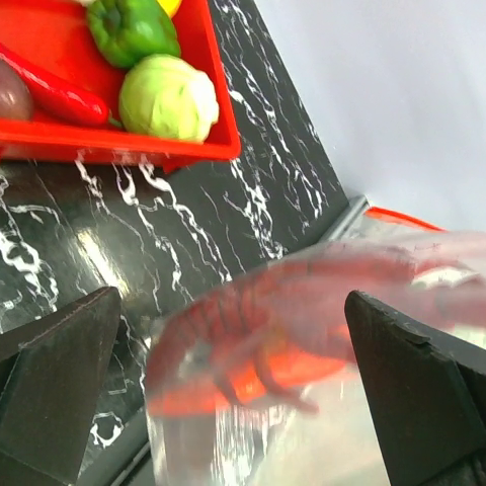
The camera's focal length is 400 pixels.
- Determine whether the green pepper must be displaced right or left in the image frame to align with the gripper.
a: left
b: right
- b
- Is it necessary for the red chili to move right to become aligned with the motionless gripper?
a: No
b: Yes
- b
